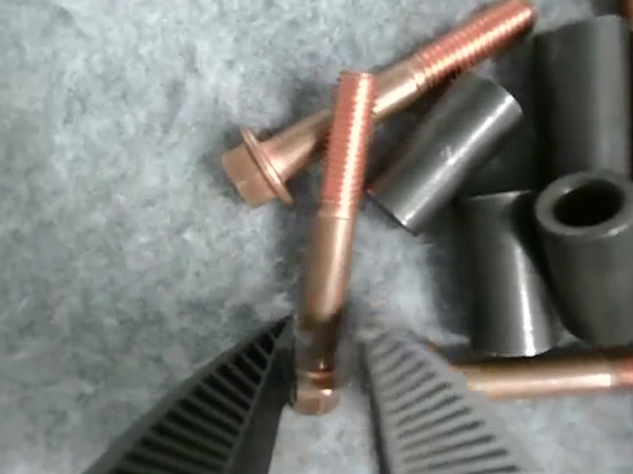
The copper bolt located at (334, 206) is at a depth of 5 inches.
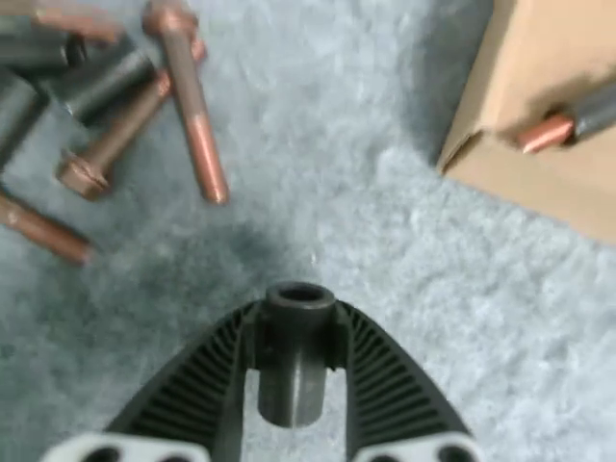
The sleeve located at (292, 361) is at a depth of 5 inches.
